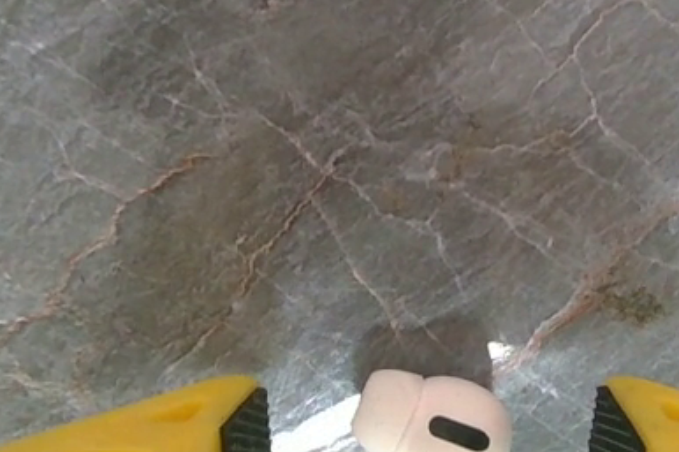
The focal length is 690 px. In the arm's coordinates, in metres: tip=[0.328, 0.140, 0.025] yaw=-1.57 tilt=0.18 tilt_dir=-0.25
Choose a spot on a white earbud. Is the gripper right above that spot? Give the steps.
White earbud: at (444, 426)
Spot straight below the gripper: (431, 404)
Error right in the image ≈ 0.001 m
Error up in the image ≈ -0.002 m
Image right, in the arm's axes = (cos(yaw), sin(yaw)) = (cos(-1.57), sin(-1.57)) = (0.001, -1.000)
Image up, in the arm's axes = (-sin(yaw), cos(yaw)) = (1.000, 0.001)
Move = error right * image right + error up * image up = 0.001 * (0.001, -1.000) + (-0.002) * (1.000, 0.001) = (-0.002, -0.001) m
Goal = tip + move = (0.328, 0.140) + (-0.002, -0.001) = (0.326, 0.139) m
Distance to move = sqrt((-0.002)^2 + (-0.001)^2) = 0.002 m
Lined up (within 0.02 m)? 0.002 < 0.02, so yes
